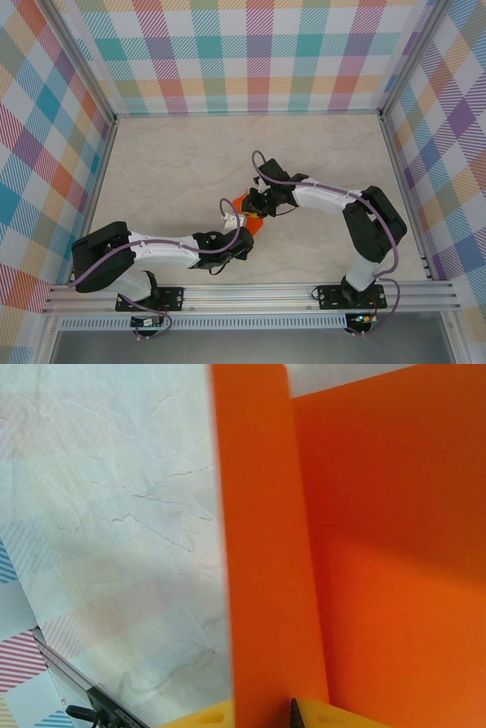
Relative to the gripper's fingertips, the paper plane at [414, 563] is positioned 5 cm to the right, 3 cm up and 4 cm forward.
